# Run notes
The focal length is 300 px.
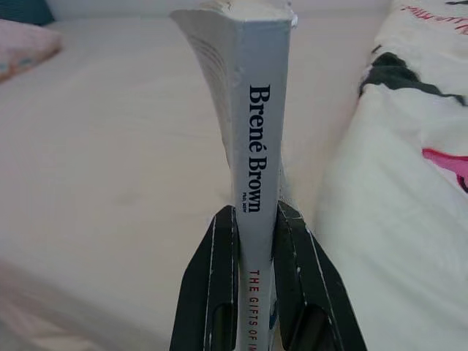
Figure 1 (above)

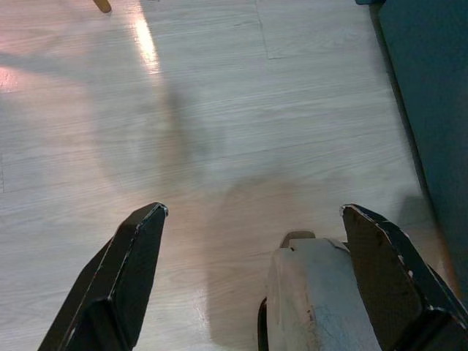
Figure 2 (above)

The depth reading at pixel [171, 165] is 557 mm.
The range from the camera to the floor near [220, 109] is 581 mm.
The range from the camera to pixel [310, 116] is 590 mm.
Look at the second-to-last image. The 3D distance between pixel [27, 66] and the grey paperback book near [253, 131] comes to 1098 mm.
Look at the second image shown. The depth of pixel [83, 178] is 543 mm.
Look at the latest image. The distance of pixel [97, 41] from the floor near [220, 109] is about 278 mm.
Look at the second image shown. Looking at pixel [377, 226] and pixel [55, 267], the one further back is pixel [55, 267].
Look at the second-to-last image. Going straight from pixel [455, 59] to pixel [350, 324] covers 445 mm.
